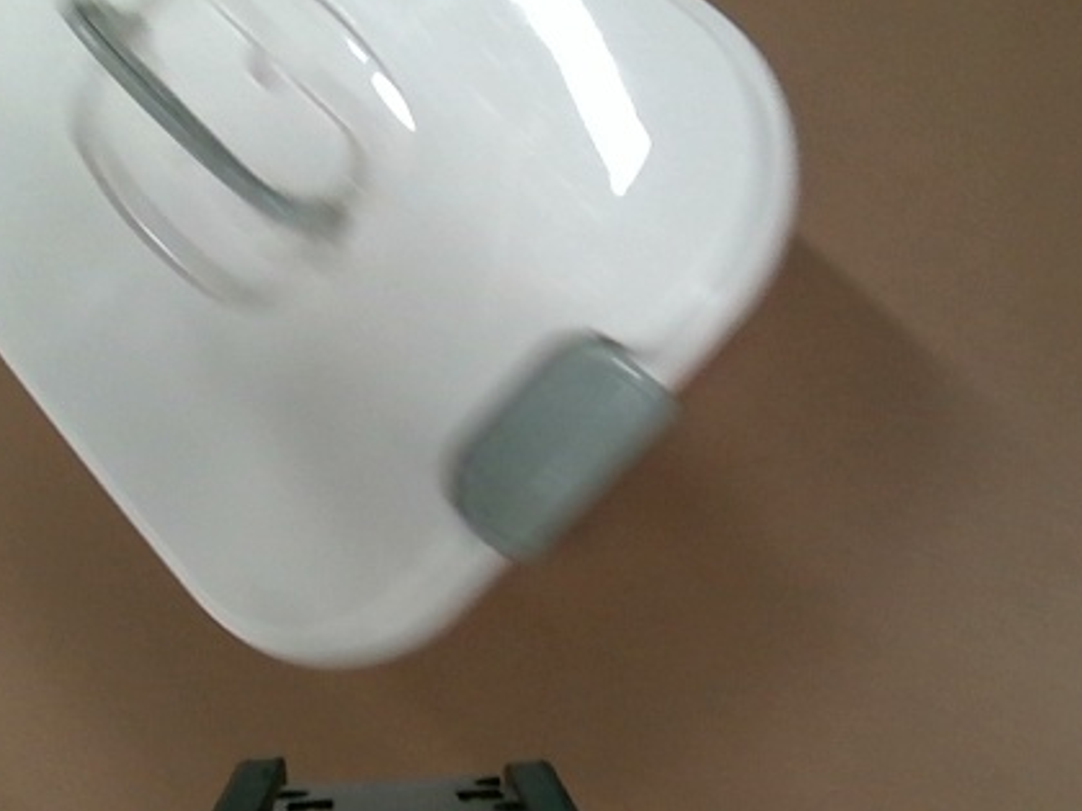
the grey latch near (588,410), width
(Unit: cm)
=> 3.8 cm
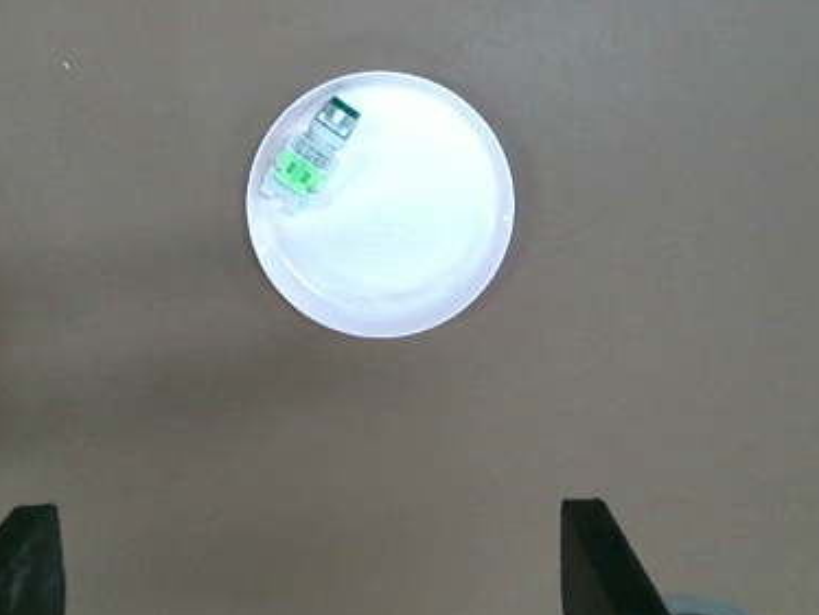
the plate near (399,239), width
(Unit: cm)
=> 18.5 cm
